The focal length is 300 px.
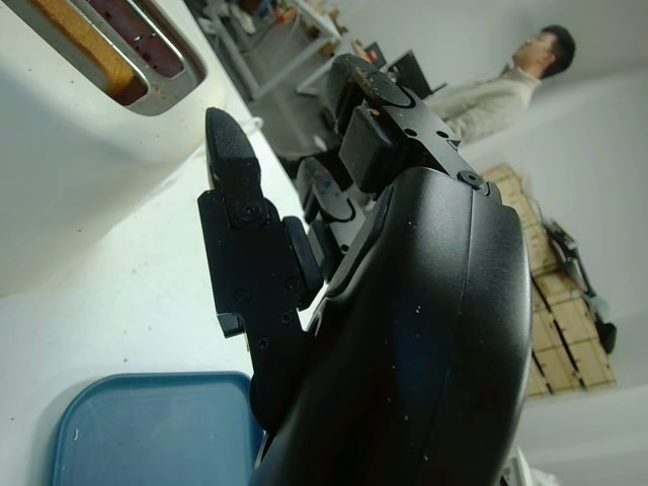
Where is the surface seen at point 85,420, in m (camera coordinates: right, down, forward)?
(-0.145, 0.117, 0.191)

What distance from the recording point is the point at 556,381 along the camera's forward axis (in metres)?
2.735

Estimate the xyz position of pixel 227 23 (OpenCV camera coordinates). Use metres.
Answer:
(-0.699, -1.751, 2.474)

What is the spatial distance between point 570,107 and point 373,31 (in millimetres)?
2030

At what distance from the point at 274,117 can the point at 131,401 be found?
8.169 ft

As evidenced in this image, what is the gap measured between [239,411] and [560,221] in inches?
130.25

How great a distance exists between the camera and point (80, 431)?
18.6 centimetres

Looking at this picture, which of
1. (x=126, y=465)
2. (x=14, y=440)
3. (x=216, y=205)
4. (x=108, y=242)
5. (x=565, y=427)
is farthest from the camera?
(x=565, y=427)

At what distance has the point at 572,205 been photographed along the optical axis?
2.624 m

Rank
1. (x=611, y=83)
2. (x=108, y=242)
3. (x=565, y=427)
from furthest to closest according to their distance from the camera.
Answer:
(x=565, y=427)
(x=611, y=83)
(x=108, y=242)

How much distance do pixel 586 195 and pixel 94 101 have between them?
348.0 centimetres

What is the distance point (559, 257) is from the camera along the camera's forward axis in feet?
8.345

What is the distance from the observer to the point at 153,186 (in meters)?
0.140

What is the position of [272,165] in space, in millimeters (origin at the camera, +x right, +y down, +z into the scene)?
(-72, -130, 547)

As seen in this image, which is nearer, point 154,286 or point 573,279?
point 154,286

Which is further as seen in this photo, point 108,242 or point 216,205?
point 108,242

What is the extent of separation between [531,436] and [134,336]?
3.992 m

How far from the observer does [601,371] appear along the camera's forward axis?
100.22 inches

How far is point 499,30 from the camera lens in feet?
9.004

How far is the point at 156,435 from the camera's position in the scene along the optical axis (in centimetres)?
22.0

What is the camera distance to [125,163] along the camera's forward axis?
0.113 metres

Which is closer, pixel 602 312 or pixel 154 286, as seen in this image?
pixel 154 286

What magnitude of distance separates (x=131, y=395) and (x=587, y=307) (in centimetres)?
336.1
